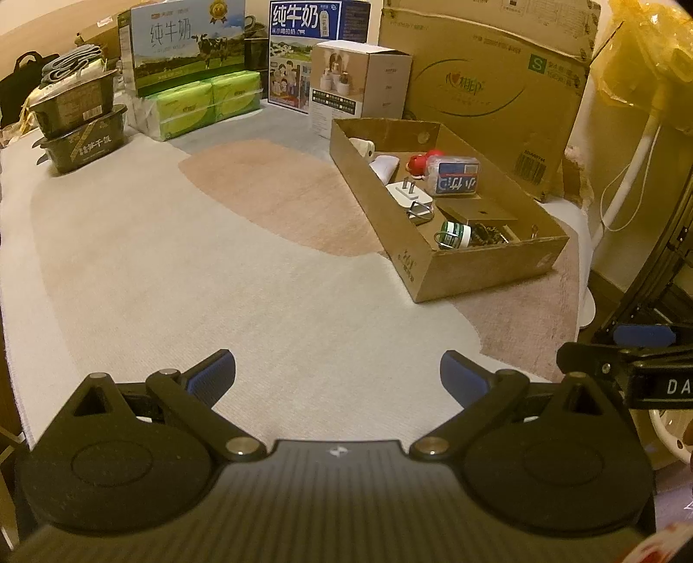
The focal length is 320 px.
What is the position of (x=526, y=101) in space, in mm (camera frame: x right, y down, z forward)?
(308, -282, 408)

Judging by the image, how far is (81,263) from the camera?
0.30 metres

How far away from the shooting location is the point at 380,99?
49.8 cm

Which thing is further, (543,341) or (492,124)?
(492,124)

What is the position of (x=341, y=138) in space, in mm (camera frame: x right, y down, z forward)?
(5, -195, 440)

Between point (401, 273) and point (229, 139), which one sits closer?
point (401, 273)

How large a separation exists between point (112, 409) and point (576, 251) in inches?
21.54

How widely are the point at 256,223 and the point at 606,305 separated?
4.357 feet

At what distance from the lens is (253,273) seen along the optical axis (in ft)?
1.04

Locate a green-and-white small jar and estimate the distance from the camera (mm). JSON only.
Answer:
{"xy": [455, 234], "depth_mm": 348}

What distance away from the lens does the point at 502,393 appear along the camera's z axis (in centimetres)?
7.7

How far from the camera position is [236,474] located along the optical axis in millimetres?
51

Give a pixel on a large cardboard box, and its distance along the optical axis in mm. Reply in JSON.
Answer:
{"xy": [490, 87], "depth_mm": 435}

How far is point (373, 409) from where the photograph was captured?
0.23 m

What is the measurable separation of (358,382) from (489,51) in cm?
53.0

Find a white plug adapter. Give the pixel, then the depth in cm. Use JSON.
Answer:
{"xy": [409, 195], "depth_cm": 38.4}

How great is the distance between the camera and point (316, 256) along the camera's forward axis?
340 mm

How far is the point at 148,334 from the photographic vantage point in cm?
25.2

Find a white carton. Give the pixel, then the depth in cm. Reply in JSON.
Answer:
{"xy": [360, 82], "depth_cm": 45.4}

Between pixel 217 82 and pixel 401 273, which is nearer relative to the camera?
pixel 401 273

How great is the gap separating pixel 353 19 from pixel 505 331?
60.5 centimetres

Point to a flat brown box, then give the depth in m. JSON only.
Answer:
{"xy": [477, 213], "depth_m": 0.382}

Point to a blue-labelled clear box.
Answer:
(453, 176)
